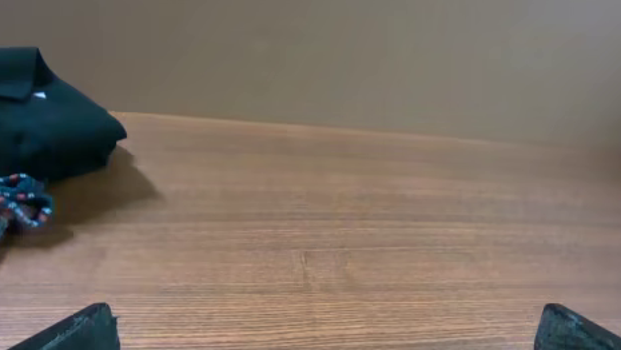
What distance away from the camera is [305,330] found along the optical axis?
0.313m

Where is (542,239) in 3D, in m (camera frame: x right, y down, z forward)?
(0.254, 0.071, 0.460)

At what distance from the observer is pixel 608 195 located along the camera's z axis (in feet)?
1.893

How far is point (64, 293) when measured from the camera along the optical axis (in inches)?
12.35

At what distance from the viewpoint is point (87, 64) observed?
0.555m

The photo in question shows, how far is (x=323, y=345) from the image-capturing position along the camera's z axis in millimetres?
305

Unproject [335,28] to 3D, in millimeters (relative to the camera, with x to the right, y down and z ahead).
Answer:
(34, -194, 571)

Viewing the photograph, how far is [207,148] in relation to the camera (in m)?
0.528

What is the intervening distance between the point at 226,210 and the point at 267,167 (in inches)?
3.93

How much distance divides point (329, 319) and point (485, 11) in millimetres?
477

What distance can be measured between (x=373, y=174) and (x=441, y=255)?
0.151 m

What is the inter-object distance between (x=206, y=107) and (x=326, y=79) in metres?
0.171

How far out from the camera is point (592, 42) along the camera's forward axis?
2.043 ft

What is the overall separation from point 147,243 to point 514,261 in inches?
13.53

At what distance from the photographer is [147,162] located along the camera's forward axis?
1.579ft

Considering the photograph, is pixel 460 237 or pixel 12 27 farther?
pixel 12 27

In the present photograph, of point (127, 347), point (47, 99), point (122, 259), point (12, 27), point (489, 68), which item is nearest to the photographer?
point (127, 347)

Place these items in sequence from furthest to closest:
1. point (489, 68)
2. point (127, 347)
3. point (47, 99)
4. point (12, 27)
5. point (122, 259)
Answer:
point (489, 68) → point (12, 27) → point (47, 99) → point (122, 259) → point (127, 347)

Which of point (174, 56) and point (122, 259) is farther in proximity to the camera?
point (174, 56)

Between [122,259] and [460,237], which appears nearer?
[122,259]

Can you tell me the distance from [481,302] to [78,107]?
405 millimetres

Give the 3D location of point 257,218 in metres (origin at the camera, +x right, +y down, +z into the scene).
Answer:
(-0.051, 0.042, 0.422)

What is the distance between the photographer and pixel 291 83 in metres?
0.603
